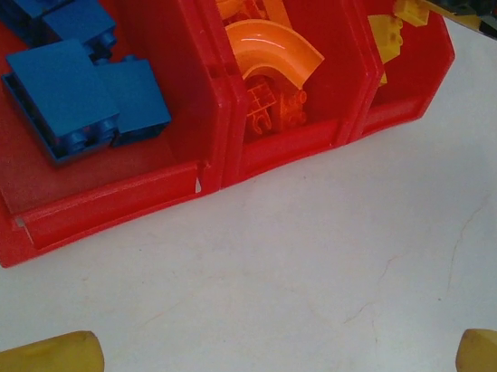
[INFO] fingertip-to-red tray near (281, 154) displacement: 3mm right, then 3mm up, then 174mm forward
